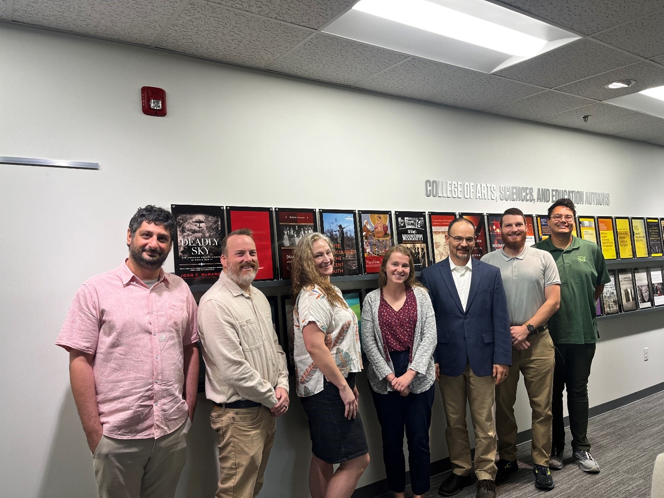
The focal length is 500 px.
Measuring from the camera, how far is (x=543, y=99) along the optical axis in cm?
374

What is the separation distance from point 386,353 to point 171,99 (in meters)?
1.79

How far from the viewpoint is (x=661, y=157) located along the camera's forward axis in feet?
18.3

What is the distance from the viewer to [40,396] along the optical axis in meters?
2.19

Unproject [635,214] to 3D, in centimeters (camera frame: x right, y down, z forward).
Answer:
(317, -36, 520)

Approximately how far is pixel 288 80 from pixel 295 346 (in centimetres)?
157

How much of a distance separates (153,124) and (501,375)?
240 centimetres

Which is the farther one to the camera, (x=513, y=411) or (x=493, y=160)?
(x=493, y=160)

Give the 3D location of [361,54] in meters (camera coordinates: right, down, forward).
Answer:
(0.16, -1.06, 2.71)

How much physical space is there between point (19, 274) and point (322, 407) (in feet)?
4.96

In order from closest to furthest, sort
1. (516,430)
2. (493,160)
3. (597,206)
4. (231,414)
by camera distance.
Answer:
1. (231,414)
2. (516,430)
3. (493,160)
4. (597,206)

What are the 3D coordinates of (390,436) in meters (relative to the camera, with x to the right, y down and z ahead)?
(0.33, 1.06, 2.82)

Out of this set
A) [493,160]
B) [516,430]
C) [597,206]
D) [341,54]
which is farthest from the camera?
[597,206]

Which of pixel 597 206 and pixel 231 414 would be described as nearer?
pixel 231 414

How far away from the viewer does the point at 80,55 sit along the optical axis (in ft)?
7.68

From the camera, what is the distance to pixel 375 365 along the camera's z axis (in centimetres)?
279

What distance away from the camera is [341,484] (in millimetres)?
2473

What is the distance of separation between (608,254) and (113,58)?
442cm

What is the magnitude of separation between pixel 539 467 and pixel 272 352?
1.98 meters

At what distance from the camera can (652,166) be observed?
546 cm

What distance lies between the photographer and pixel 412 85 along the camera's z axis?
10.7 feet

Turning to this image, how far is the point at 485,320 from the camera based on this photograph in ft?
9.70

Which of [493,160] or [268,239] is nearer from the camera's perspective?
[268,239]
